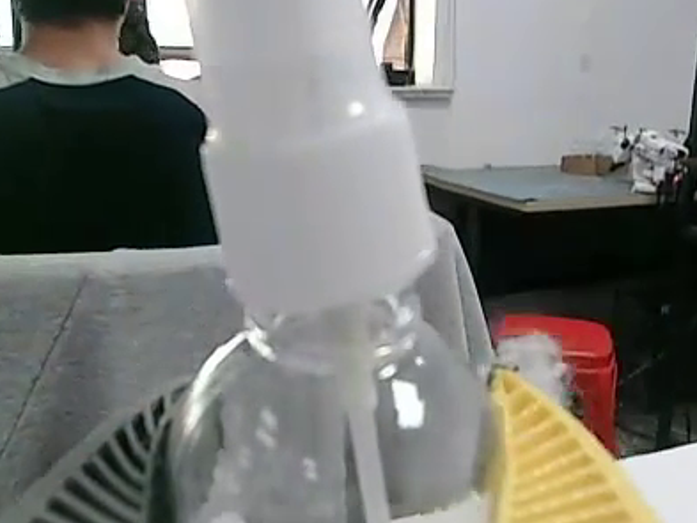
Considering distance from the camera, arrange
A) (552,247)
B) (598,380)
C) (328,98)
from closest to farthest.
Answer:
(328,98) → (598,380) → (552,247)

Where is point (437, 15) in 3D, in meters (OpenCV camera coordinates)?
(0.211, -0.586, 1.888)

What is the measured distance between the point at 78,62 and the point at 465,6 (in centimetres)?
131.3

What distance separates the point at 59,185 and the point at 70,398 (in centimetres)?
30.0

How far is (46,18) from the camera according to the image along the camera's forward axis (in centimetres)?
77.5

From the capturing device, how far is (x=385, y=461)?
0.303ft

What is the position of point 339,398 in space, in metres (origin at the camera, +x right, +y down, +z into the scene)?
(-0.001, 0.016, 0.092)

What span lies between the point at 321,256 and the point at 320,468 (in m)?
0.025

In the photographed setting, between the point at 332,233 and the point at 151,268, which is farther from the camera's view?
the point at 151,268

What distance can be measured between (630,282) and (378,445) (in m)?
1.925

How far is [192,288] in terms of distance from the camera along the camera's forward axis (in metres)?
0.476

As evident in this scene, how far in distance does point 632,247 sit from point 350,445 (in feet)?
6.249

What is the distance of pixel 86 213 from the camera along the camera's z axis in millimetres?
729

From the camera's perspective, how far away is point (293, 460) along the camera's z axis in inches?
3.65

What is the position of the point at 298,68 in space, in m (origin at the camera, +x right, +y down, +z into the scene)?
(-0.005, -0.020, 0.080)

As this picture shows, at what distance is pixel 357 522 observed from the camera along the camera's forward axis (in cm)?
9.2

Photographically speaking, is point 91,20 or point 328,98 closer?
point 328,98

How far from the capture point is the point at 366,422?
0.302 ft

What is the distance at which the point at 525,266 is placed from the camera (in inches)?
72.38

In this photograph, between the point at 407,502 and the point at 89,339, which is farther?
the point at 89,339

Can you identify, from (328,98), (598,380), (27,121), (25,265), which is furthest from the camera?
(598,380)

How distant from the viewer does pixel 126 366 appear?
0.477m

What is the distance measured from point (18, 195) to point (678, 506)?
58.2 centimetres
